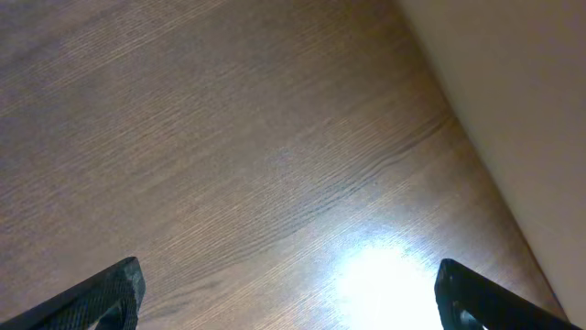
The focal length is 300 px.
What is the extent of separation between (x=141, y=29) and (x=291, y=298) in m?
0.355

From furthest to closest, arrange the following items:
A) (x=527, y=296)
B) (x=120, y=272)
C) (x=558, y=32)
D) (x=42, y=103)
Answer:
(x=527, y=296) > (x=42, y=103) > (x=558, y=32) > (x=120, y=272)

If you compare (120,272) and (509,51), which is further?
(509,51)

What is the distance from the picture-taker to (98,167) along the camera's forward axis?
1.055 ft

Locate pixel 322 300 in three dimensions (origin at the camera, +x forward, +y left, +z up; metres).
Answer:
(0.360, -0.039, -0.165)

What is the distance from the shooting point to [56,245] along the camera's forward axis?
313 millimetres

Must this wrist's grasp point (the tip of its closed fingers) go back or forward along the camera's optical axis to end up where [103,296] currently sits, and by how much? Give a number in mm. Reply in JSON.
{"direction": "back", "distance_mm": 20}

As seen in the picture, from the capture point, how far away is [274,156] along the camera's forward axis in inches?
13.92

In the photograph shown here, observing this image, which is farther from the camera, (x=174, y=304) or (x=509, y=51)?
(x=174, y=304)

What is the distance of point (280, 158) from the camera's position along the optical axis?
1.164ft

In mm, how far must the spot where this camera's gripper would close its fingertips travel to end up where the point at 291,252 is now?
269

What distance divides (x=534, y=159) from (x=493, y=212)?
0.341 ft

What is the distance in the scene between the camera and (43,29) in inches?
12.45

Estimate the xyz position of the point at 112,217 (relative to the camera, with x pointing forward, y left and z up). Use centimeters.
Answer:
(32.3, 19.5, -5.9)

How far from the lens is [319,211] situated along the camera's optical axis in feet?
1.185

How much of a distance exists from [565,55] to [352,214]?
9.74 inches

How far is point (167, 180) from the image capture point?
1.093ft

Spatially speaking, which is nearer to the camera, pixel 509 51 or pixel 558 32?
pixel 558 32

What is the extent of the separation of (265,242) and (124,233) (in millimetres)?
156

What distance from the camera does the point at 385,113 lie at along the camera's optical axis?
0.378 m

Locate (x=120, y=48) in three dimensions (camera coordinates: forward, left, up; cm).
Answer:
(32.8, 18.9, 12.9)

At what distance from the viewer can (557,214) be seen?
1.095 feet

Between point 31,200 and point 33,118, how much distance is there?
0.283 ft

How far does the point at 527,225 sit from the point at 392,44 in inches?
11.70

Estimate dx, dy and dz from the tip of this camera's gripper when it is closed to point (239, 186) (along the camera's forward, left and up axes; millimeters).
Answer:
(251, 59, 9)

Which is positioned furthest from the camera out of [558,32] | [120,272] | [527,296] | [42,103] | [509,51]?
[527,296]

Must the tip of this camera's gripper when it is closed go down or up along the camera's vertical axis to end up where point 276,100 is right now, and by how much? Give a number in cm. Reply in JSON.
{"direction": "up", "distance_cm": 11.1}
